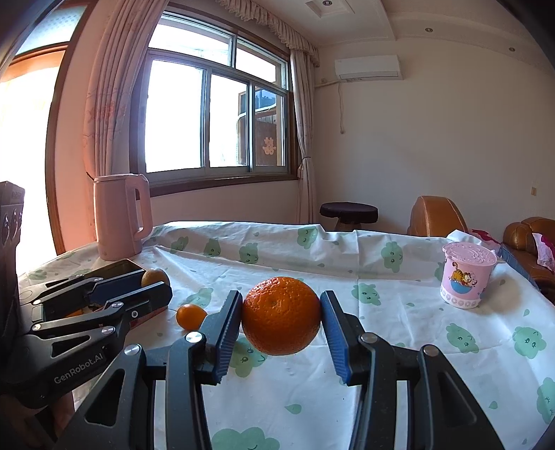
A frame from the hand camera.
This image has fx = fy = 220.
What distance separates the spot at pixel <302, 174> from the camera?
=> approx. 7.9 ft
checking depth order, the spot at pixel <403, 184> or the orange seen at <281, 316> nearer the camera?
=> the orange seen at <281, 316>
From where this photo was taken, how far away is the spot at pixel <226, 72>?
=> approx. 4.9 ft
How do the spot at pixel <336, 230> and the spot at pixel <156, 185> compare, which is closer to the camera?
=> the spot at pixel <156, 185>
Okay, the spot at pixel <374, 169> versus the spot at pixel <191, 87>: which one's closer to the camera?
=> the spot at pixel <191, 87>
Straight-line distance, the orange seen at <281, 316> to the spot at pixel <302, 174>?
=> approx. 7.8 ft
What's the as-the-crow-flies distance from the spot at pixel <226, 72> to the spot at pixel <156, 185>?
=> approx. 3.8 ft
